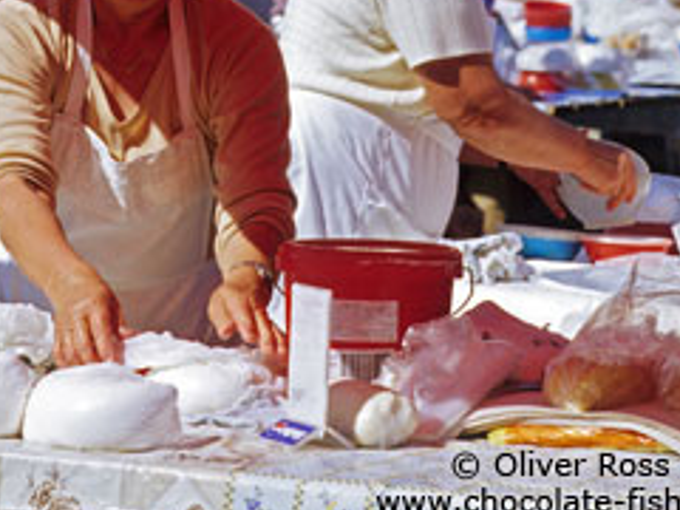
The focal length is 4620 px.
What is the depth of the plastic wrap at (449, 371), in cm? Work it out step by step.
Edges: (507, 341), (413, 442)
Real size: about 19.5 cm
Size in the image = sqrt((507 - 413)^2 + (442 - 341)^2) = 138 px
Depth = focal length * real size / size in the image = 4620 * 19.5 / 138 = 652.8 cm
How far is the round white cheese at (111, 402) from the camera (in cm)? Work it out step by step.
Edges: (23, 412), (179, 411)
Real size: about 21.3 cm
Size in the image = sqrt((179 - 23)^2 + (412 - 411)^2) = 156 px
Depth = focal length * real size / size in the image = 4620 * 21.3 / 156 = 630.8 cm
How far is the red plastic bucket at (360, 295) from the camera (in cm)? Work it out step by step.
Edges: (278, 272), (462, 272)
Real size: about 27.0 cm
Size in the image = 462 - 278 = 184 px
Depth = focal length * real size / size in the image = 4620 * 27.0 / 184 = 677.9 cm
